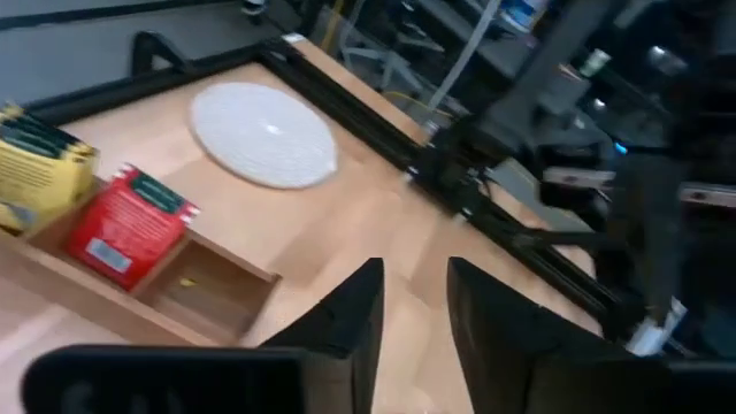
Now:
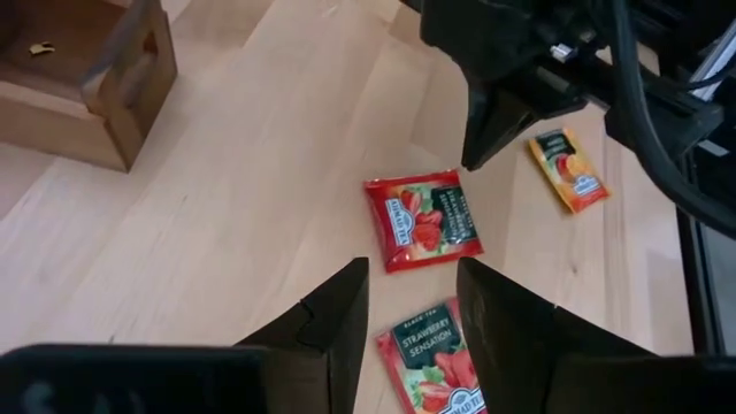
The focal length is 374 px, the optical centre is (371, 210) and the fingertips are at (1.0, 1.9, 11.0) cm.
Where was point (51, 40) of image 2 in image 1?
[194, 277]
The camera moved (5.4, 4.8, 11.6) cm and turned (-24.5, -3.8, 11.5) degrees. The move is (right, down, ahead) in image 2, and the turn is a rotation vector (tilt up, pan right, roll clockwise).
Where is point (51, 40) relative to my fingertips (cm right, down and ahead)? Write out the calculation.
Same point in image 1: (194, 277)
Lens distortion: small
With the camera's turn undone = (194, 277) rotated by (24.5, 3.8, -11.5) degrees = (224, 147)
Disparity in x = 224 - 51 = 173 px
Pixels from centre = 224 - 371 = -147 px
Depth = (focal length · move right - pixels from centre · move ahead) / disparity = (374 · 5.4 - (-147) · 11.6) / 173 = (2019.6 - (-1705.2)) / 173 = 3724.8 / 173 = 21.5 cm
Right of the camera ≈ -18.7 cm
Down from the camera ≈ -9.9 cm
From the fingertips = (right, down, depth) - fingertips = (-18.7, -9.9, 21.5) - (1.0, 1.9, 11.0) = (-19.7, -11.8, 10.5) cm
Between the fingers? no
